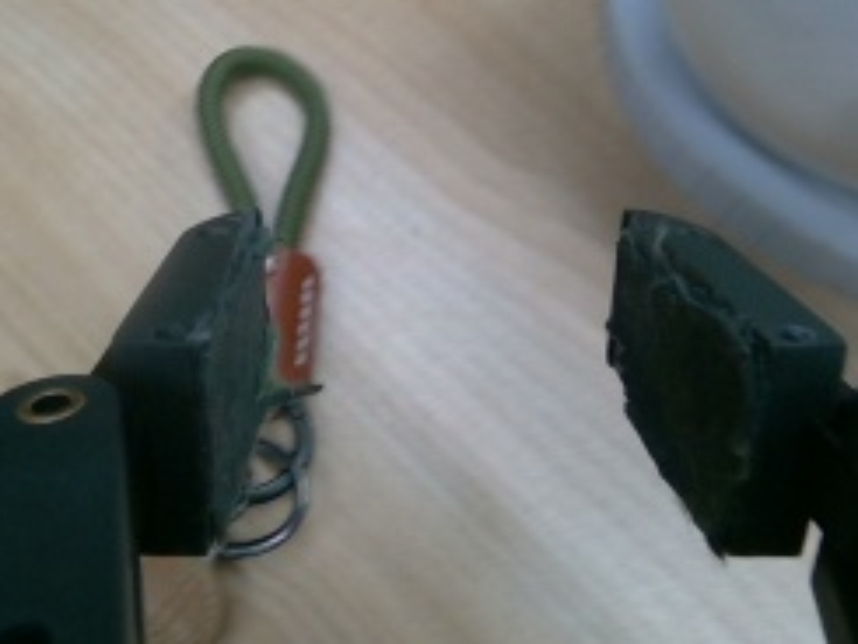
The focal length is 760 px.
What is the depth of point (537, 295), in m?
0.185
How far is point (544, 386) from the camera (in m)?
0.175
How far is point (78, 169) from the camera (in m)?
0.202
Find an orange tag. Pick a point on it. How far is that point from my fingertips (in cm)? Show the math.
Where the fingertips would meet: at (440, 271), depth ≈ 11.2 cm
Orange tag: at (292, 267), depth ≈ 17.8 cm
Ahead = object depth - fingertip depth = 17.8 - 11.2 = 6.6 cm
Right of the fingertips ≈ -2.9 cm
Down from the fingertips ≈ 0.3 cm
Straight-line distance = √(ahead² + right² + down²) = √(6.6² + (-2.9)² + 0.3²) = 7.2 cm
